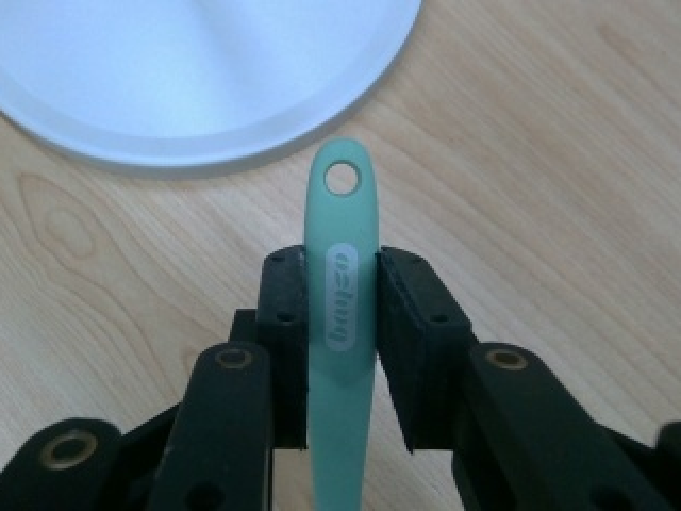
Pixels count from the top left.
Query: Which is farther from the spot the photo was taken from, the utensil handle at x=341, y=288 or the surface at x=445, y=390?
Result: The utensil handle at x=341, y=288
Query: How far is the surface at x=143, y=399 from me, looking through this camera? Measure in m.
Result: 0.160m
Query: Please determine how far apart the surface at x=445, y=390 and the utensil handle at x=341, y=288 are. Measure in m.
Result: 0.032m
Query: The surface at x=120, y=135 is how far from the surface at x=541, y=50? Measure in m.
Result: 0.179m
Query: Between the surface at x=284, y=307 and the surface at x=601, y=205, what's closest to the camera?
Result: The surface at x=284, y=307
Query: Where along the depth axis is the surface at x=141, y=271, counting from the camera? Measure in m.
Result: 0.170m
